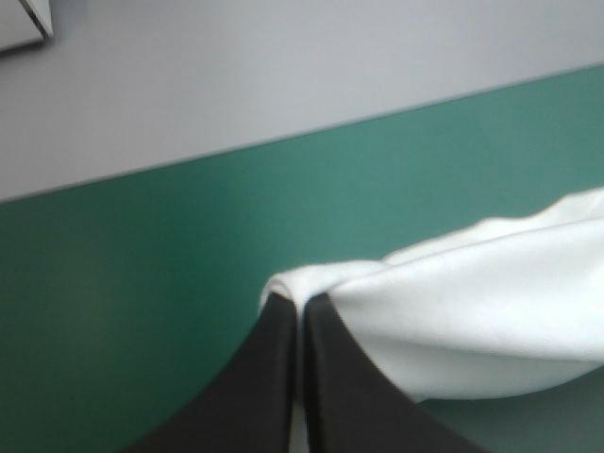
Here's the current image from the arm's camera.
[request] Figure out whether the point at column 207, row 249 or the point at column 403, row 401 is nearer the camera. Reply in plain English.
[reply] Looks like the point at column 403, row 401.
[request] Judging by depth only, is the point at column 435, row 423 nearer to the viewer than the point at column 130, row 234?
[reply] yep
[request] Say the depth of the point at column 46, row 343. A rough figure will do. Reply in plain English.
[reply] 39 centimetres, roughly.
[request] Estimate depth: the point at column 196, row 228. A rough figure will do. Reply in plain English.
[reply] Depth: 44 centimetres.
